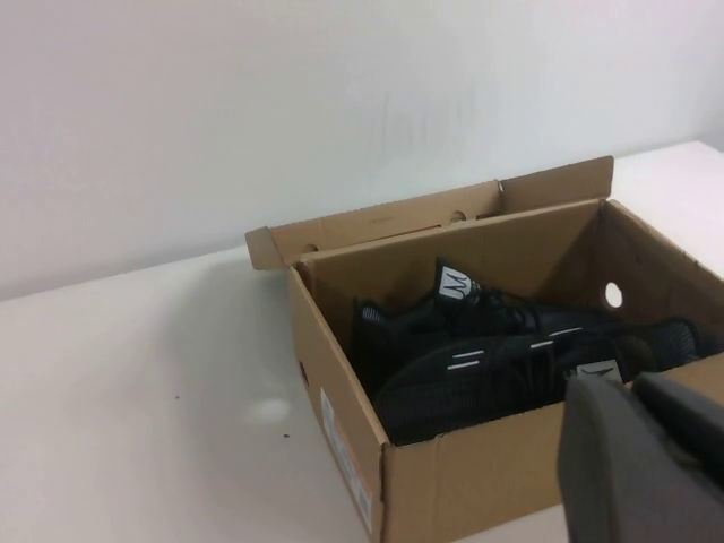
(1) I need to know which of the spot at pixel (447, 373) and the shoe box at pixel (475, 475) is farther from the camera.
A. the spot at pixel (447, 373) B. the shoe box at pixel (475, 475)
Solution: A. the spot at pixel (447, 373)
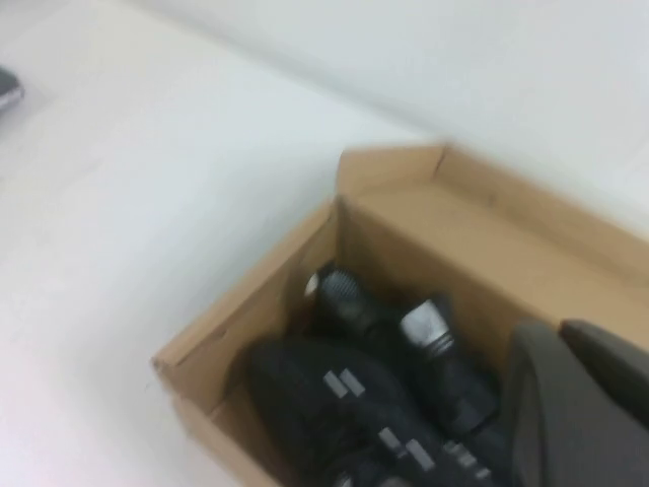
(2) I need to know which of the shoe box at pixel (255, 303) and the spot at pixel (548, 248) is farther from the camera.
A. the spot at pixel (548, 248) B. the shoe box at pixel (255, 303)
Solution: A. the spot at pixel (548, 248)
